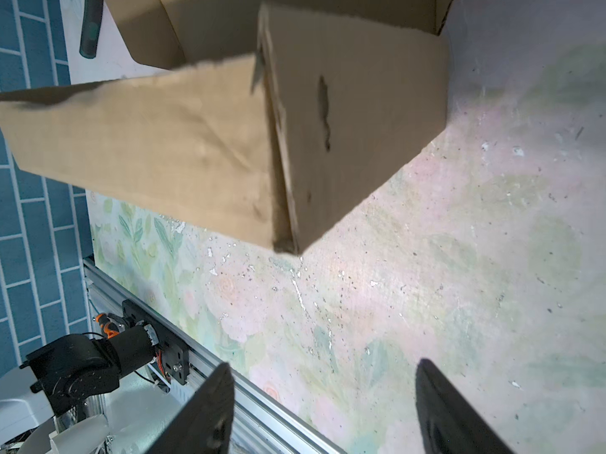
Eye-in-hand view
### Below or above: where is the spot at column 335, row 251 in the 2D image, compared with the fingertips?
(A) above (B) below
(A)

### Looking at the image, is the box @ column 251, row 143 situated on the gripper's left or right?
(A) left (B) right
(A)

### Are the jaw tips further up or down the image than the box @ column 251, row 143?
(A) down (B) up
(A)

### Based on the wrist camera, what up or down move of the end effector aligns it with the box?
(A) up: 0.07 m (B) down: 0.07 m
(A)

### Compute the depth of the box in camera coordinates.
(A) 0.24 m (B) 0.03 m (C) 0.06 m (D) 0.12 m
(C)

